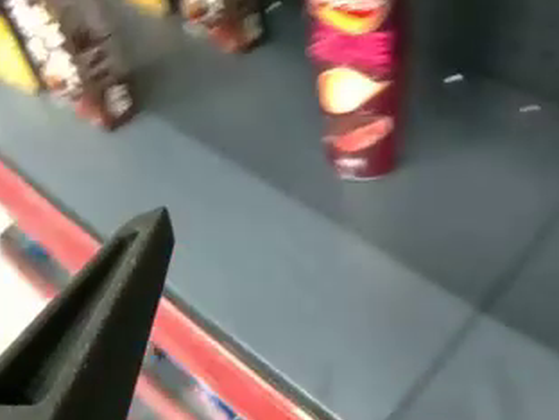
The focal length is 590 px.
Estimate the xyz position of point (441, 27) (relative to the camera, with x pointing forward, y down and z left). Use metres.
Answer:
(0.511, -0.161, -0.144)

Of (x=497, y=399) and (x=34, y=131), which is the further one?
(x=34, y=131)

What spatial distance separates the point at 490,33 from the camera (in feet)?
1.565

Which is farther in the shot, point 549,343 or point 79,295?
point 549,343

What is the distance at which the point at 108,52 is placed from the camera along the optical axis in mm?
549

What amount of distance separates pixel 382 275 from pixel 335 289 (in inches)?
1.39

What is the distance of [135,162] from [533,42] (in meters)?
0.357

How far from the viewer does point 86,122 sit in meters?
0.603

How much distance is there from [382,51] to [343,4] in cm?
4.3

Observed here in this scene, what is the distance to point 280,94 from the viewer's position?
0.577 metres

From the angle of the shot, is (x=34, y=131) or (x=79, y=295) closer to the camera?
(x=79, y=295)

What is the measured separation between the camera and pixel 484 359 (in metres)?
0.355

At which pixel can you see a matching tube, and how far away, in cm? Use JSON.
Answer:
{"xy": [361, 49], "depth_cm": 41.2}

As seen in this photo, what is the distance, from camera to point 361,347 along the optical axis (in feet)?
1.240

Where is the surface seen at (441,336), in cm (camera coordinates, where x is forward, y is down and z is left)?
(37.2, 8.4, -10.7)

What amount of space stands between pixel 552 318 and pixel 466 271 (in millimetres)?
67

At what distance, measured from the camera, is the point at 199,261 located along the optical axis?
0.458 m

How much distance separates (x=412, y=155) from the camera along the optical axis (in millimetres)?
488
